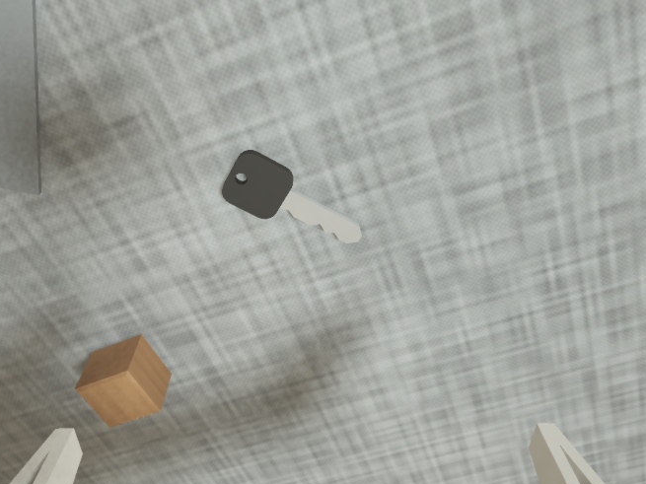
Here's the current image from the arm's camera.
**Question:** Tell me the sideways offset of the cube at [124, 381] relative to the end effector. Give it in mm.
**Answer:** 66 mm to the left or so.

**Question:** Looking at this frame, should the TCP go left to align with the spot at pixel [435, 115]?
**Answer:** no

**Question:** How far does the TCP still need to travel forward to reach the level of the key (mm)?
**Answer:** 88 mm along the approach axis.

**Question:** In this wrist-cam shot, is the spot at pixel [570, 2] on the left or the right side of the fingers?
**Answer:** Right, I think.

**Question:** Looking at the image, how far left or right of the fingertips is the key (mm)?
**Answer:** From here, 9 mm to the left.

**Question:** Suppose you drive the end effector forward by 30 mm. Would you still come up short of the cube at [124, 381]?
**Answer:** yes

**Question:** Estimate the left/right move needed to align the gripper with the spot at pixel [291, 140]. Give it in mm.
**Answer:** 5 mm to the left, more or less.

